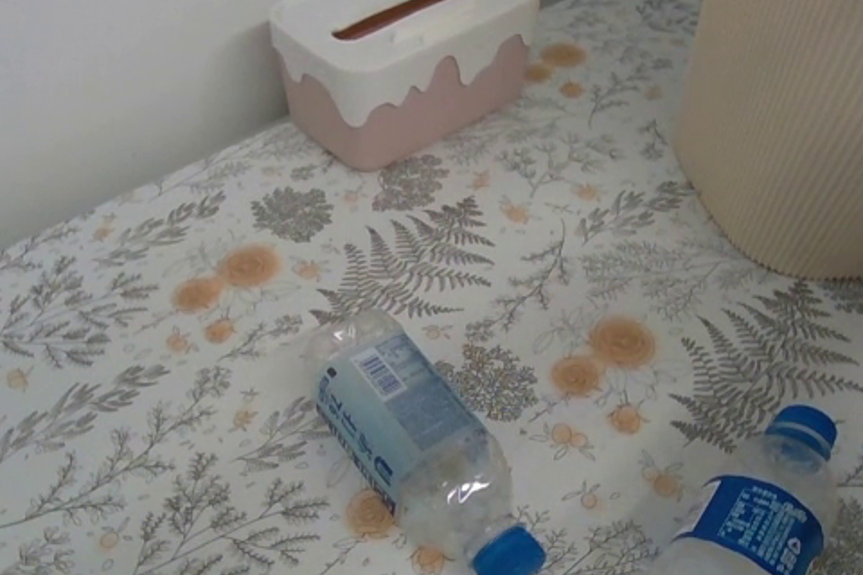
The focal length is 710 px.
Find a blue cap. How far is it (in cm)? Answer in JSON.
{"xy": [504, 565], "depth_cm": 32.1}
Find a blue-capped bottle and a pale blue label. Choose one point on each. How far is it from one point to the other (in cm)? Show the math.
Blue-capped bottle: pixel (761, 520), depth ~ 30.7 cm
Pale blue label: pixel (389, 408), depth ~ 35.0 cm
Gap across the image ~ 16.9 cm
Depth gap = 35.0 - 30.7 = 4.3 cm
Total distance = sqrt(gap across the image**2 + depth gap**2) = sqrt(16.9**2 + 4.3**2) = 17.4 cm
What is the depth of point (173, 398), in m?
0.425
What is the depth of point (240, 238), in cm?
50.6
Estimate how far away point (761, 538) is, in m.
0.301
